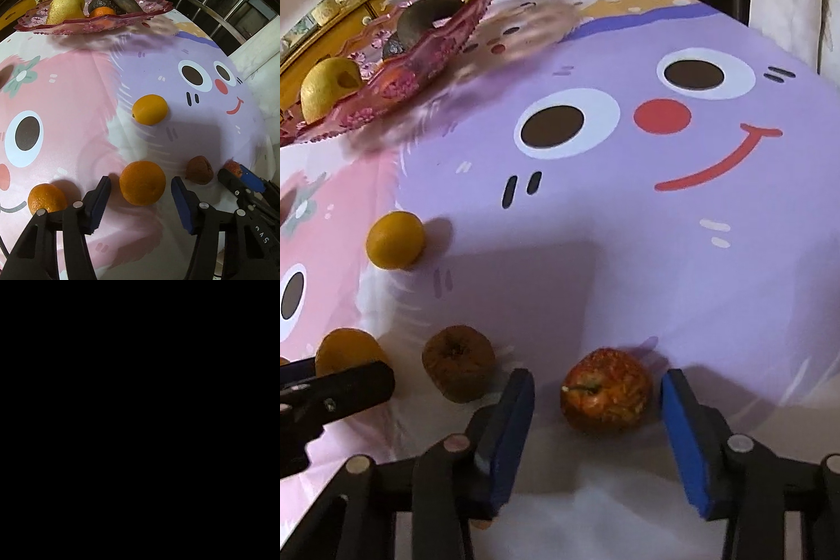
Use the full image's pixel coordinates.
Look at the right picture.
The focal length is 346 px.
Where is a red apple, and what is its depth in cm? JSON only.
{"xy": [605, 388], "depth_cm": 10.9}
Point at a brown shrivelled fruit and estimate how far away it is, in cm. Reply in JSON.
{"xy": [456, 364], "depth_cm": 12.5}
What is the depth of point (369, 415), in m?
0.150
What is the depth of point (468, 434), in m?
0.082
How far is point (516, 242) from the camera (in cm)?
16.8
